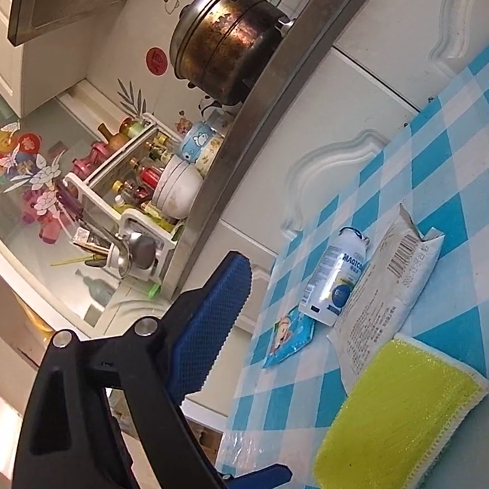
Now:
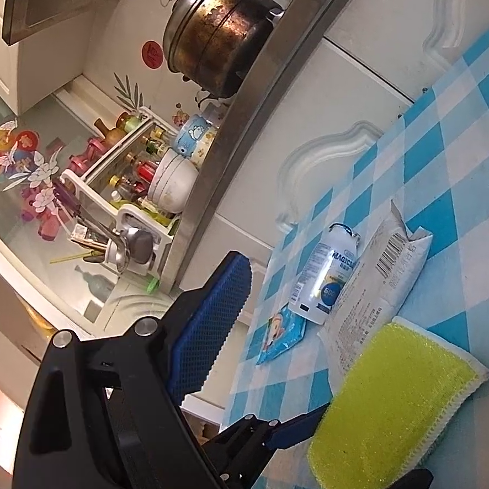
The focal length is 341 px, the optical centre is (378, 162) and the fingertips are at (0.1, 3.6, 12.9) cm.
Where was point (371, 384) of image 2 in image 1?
[377, 395]
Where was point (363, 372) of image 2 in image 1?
[369, 384]
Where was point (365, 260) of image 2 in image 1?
[376, 262]
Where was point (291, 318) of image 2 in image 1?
[300, 321]
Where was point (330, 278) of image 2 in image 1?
[340, 280]
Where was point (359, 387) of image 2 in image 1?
[366, 397]
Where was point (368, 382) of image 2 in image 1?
[375, 392]
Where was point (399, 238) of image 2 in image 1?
[411, 239]
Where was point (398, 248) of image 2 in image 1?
[411, 248]
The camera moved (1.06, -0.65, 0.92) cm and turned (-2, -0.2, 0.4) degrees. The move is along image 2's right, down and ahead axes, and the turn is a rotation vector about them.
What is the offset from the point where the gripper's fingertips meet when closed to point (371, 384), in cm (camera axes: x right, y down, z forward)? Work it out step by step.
In image 1: (377, 395)
Lens distortion: too large to triangulate
Depth by eye ≈ 16.6 cm
Right of the camera ≈ -0.4 cm
Down from the camera ≈ 12.9 cm
From the fingertips = (right, down, depth) - fingertips = (-0.4, 12.9, 16.6) - (0.1, 3.6, 12.9) = (-0.5, 9.3, 3.7) cm
If I closed now, would that point be between the fingertips? no
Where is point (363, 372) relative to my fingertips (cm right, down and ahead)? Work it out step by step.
In image 1: (369, 384)
Lens distortion: too large to triangulate
Depth by eye ≈ 17.7 cm
Right of the camera ≈ -0.9 cm
Down from the camera ≈ 12.7 cm
From the fingertips = (right, down, depth) - fingertips = (-0.9, 12.7, 17.7) - (0.1, 3.6, 12.9) = (-1.0, 9.1, 4.8) cm
If I closed now, would that point be between the fingertips? no
